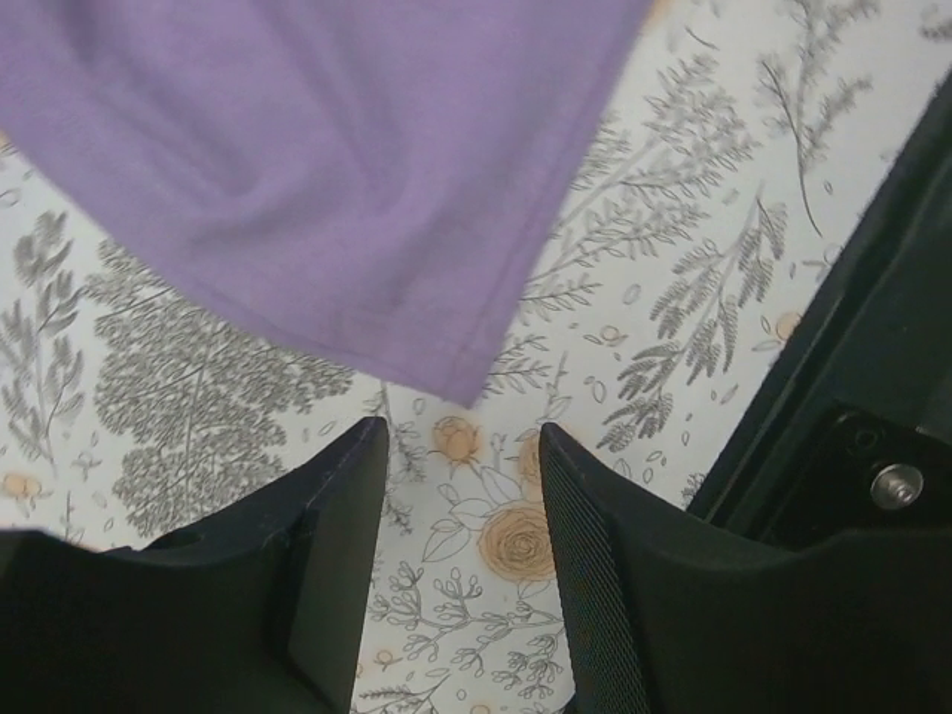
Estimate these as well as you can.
The lavender t-shirt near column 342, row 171: how far in front of the fingers, along the direction the hand points? Answer: 0.102 m.
How much do the fingers need to go left or right to get in line with the lavender t-shirt? Answer: Left 0.042 m.
